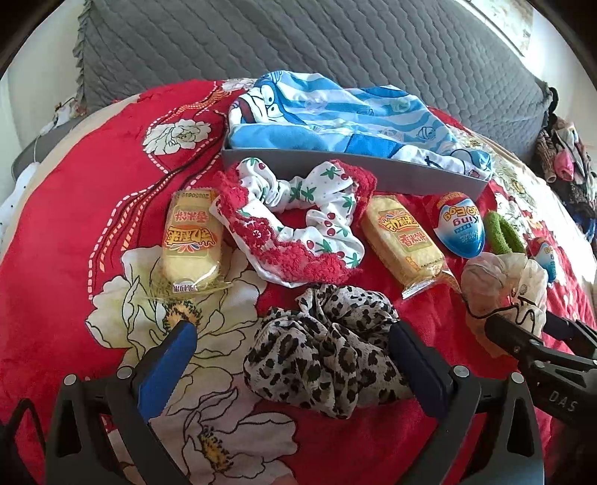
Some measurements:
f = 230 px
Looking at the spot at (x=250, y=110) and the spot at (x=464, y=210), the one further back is the spot at (x=250, y=110).
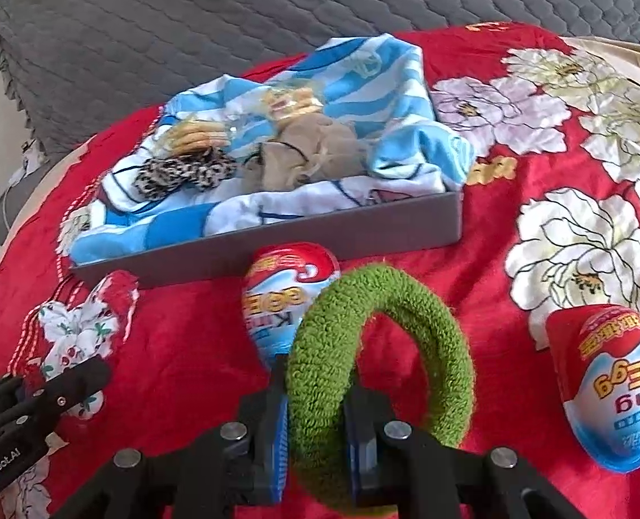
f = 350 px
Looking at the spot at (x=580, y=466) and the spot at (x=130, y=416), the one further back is the spot at (x=130, y=416).
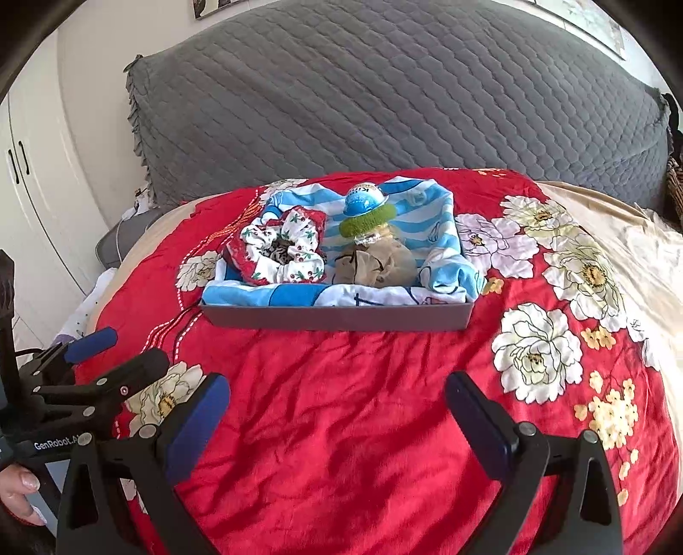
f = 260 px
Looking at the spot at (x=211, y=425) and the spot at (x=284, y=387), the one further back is the spot at (x=284, y=387).
